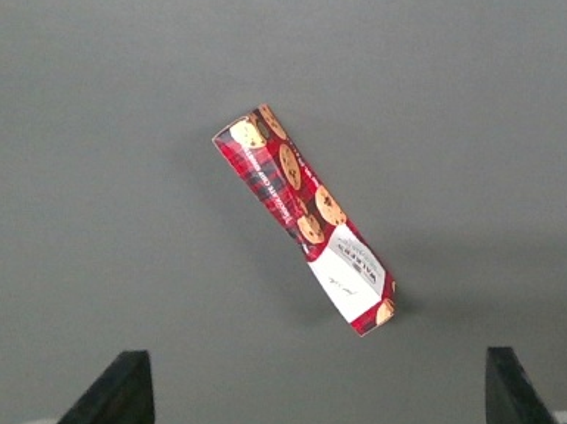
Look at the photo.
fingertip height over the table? 44.0 centimeters
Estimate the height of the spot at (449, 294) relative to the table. 0.0 centimeters
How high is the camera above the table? 59.2 centimeters
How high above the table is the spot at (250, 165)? 8.6 centimeters
